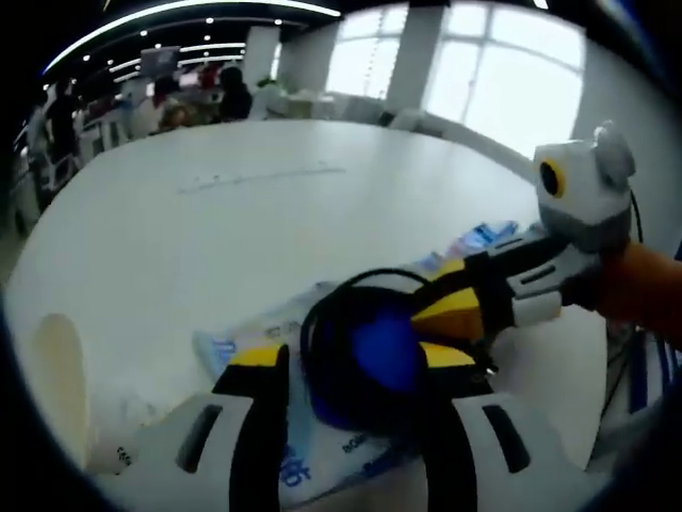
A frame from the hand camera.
Input: Where along the depth axis is point 378,76, counting from the camera (cm)?
Output: Close to 257.7 cm.
Input: Report the depth value at point 350,112. Answer in cm.
Output: Its depth is about 211.7 cm.
Input: Guess how far the table at pixel 212,214 is from the lens. Answer in cm.
Output: About 22.2 cm.
Input: I'd like to know the distance between point 318,84 and the table at pixel 212,214. Answer in cm.
Output: Roughly 476.4 cm in a straight line.
